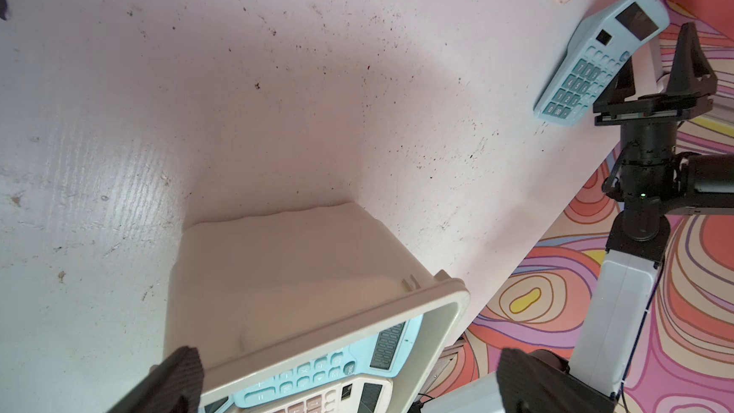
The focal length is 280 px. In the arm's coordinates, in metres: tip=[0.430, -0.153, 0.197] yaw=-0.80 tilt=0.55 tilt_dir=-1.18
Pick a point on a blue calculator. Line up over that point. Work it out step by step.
Blue calculator: at (609, 35)
Where the gripper would land: (248, 141)
Gap right in the picture ≈ 0.407 m
Gap up in the picture ≈ 0.042 m
Picture right, in the arm's axes = (cos(yaw), sin(yaw)) = (cos(-0.80), sin(-0.80)) = (0.697, -0.717)
Picture up, in the arm's axes = (-sin(yaw), cos(yaw)) = (0.717, 0.697)
Move = gap right × picture right + gap up × picture up = 0.407 × (0.697, -0.717) + 0.042 × (0.717, 0.697) = (0.314, -0.263) m
New position = tip + move = (0.430, -0.153) + (0.314, -0.263) = (0.744, -0.416) m
Distance to move = √(0.314² + (-0.263)²) = 0.410 m
Lined up already (within 0.02 m)? 0.410 ≥ 0.02, so no
